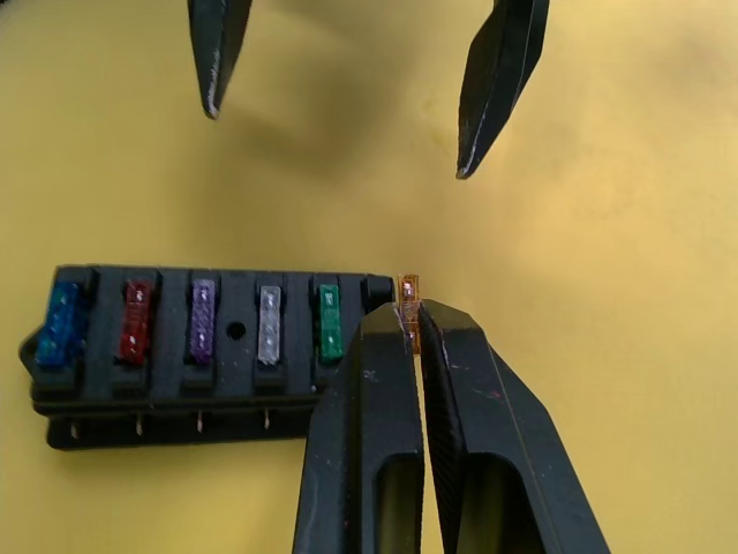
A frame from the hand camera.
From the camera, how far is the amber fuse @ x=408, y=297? About 11.1 cm.
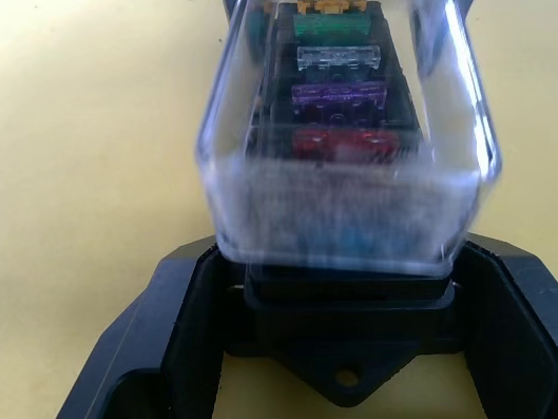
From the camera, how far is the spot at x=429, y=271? About 6.7 cm.
